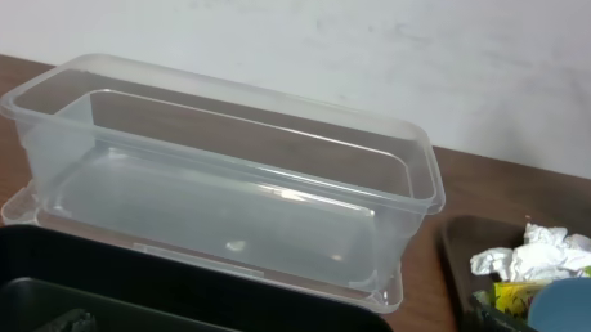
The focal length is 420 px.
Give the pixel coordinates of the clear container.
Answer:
[238,194]

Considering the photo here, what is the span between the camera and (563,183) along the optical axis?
1.973 ft

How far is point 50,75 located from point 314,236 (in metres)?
0.254

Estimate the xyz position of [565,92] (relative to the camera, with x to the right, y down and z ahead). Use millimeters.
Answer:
(362, -99, 575)

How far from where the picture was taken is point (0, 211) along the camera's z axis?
316 millimetres

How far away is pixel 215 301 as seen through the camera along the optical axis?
273 millimetres

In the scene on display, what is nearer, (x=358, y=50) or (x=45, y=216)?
(x=45, y=216)

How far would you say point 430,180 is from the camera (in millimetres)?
298

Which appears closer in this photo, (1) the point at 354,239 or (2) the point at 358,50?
(1) the point at 354,239

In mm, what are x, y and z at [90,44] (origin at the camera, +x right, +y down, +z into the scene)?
(-296, -175, 596)

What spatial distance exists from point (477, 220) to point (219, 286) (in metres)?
0.300

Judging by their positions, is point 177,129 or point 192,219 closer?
point 192,219

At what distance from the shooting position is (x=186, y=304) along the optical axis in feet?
0.904

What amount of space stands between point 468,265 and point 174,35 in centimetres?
46.7

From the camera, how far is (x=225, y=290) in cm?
26.9

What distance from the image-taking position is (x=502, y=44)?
0.553 meters

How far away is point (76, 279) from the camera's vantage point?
0.908 ft

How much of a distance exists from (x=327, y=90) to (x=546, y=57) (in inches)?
11.23
